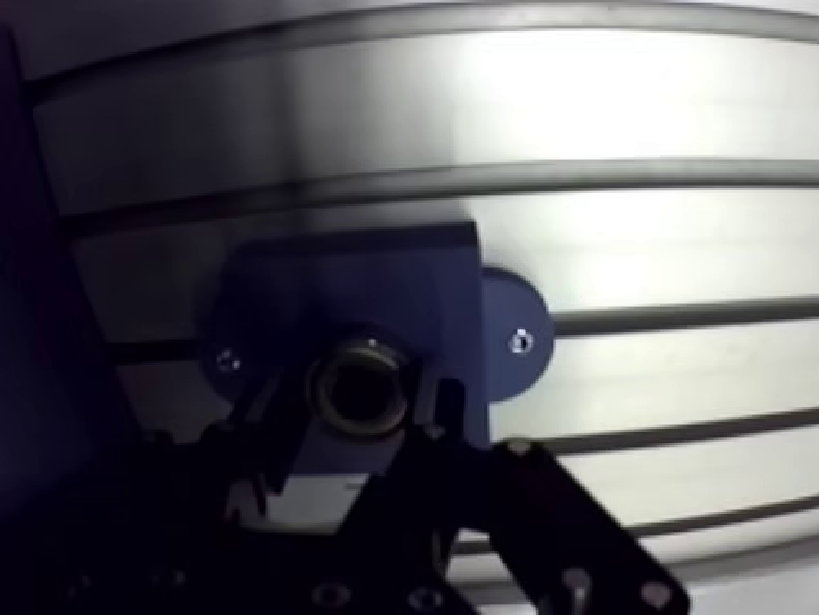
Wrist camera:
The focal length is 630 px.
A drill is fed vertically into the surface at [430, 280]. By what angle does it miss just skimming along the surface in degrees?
89°
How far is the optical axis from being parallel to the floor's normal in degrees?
24°
